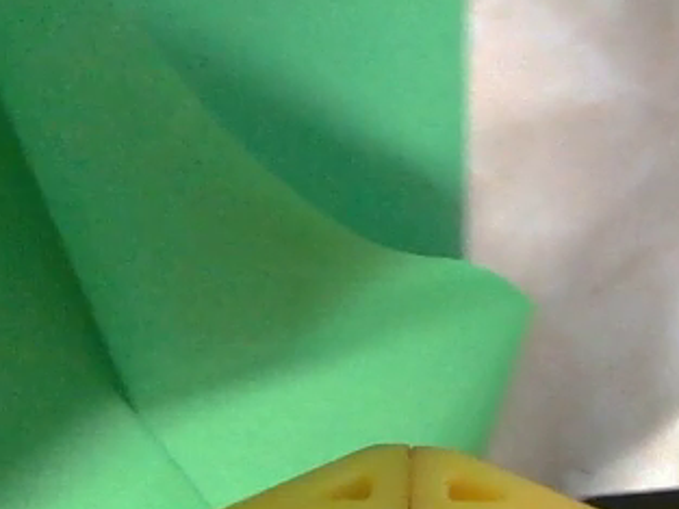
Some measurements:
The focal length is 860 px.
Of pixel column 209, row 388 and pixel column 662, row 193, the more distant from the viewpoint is pixel column 662, row 193.
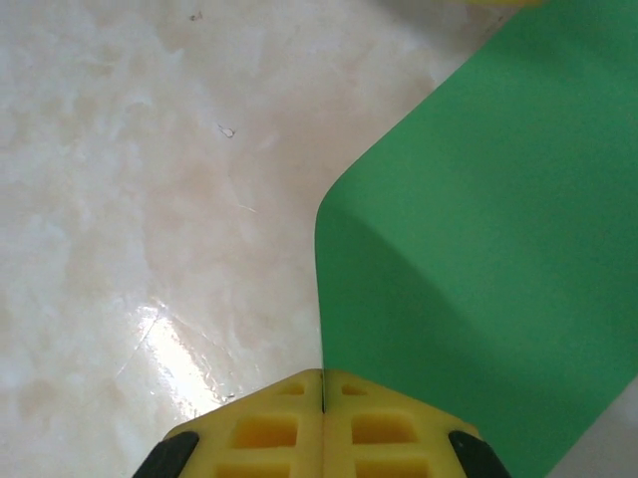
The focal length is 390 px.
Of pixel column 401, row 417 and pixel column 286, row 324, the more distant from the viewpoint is pixel column 286, row 324.
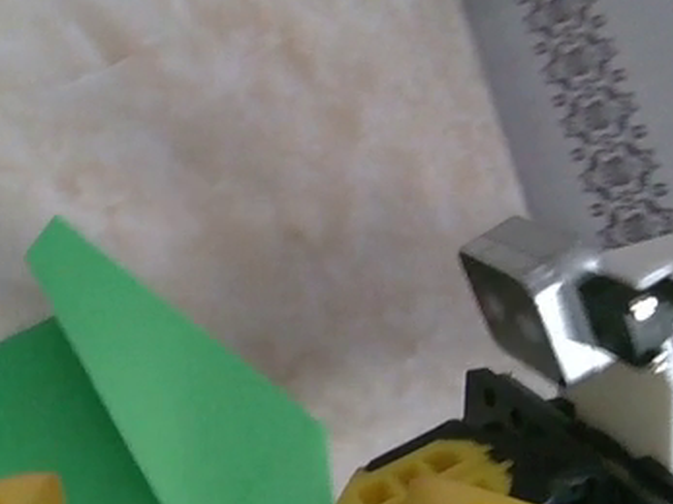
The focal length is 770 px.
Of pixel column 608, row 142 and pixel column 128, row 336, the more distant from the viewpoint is pixel column 608, row 142.
